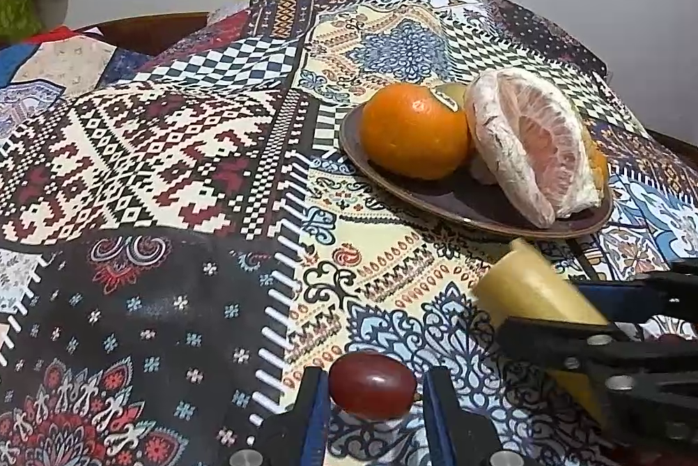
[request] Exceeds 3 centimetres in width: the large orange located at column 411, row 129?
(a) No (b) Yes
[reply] b
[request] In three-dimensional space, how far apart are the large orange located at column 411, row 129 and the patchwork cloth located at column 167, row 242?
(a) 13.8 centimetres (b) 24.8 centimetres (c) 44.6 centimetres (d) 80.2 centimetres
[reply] a
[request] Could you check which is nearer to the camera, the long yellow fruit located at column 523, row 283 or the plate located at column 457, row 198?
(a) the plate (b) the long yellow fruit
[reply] b
